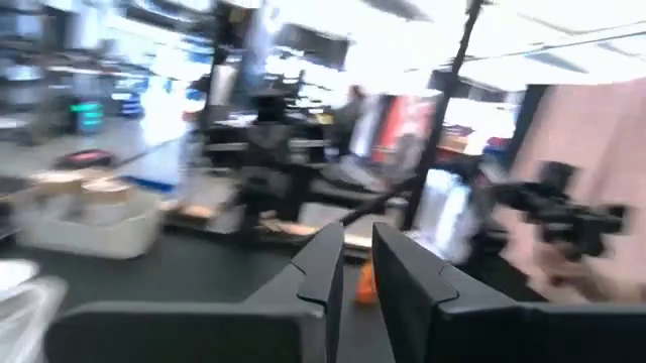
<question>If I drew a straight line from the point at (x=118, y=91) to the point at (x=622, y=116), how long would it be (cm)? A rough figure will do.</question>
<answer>426 cm</answer>
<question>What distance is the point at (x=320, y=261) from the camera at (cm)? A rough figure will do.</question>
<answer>8 cm</answer>
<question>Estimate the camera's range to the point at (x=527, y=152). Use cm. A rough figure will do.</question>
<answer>219 cm</answer>
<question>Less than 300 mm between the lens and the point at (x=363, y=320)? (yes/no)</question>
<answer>No</answer>
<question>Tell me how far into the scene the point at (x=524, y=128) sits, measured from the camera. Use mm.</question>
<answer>2248 mm</answer>
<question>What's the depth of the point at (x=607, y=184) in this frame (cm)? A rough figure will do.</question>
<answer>164 cm</answer>
